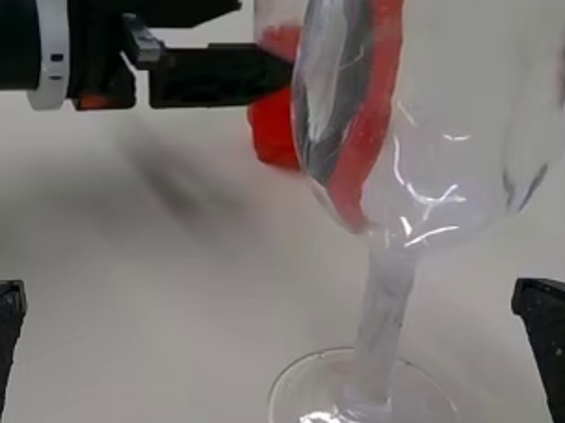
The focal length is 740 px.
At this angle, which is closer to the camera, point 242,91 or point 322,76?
point 322,76

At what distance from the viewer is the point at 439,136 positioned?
0.174 m

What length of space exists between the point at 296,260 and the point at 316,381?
0.074 meters

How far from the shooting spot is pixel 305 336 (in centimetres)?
30.3

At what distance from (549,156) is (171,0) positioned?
22.9 cm

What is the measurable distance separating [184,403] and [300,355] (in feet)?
0.168

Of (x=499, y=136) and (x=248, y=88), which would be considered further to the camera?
(x=248, y=88)

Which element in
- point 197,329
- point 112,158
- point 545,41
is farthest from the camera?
point 112,158

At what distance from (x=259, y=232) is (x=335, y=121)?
0.181 meters

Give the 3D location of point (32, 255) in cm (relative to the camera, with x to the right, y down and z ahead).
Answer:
(-11.8, 2.0, 33.6)

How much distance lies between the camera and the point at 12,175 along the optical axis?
38.8cm

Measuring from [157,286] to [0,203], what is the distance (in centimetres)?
10.6

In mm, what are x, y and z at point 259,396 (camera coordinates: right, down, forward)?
(-9, 69, 277)

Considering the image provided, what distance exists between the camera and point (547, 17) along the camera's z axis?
0.527 ft

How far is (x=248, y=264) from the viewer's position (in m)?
0.340

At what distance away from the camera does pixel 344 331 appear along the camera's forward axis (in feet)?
1.009

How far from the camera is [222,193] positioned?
15.11 inches

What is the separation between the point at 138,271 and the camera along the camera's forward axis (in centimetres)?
33.2

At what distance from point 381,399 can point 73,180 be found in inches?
8.08

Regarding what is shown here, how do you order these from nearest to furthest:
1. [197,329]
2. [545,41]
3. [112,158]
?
[545,41]
[197,329]
[112,158]

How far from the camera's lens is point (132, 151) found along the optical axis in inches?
16.28

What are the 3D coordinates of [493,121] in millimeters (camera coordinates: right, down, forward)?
(46, -20, 172)
